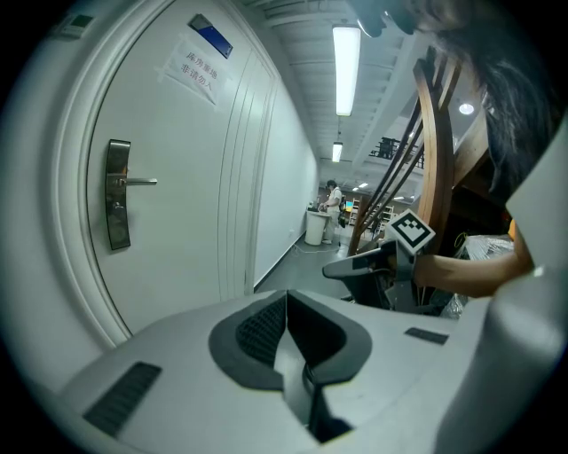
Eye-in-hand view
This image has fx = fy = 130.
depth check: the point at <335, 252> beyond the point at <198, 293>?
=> Yes.
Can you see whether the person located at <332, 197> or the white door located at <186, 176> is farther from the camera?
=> The person.
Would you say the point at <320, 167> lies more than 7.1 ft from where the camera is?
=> Yes.
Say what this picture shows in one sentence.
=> It shows a wide-angle view from a gripper facing a closed door in an indoor space, with people and wooden beams to the right.
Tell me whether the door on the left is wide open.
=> No, it's closed.
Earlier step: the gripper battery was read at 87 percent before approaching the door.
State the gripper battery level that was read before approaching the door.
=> The gripper battery was read at 87 percent.
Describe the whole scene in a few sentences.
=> A fisheye view shows a closed white door with a metal handle and a paper sign on the left, next to a white wall running down a corridor-like space. Black gripper jaws are in the foreground, and on the right someone's arm is near a black device with a black-and-white square marker, in front of wooden beams. Another person stands farther back under long ceiling lights.
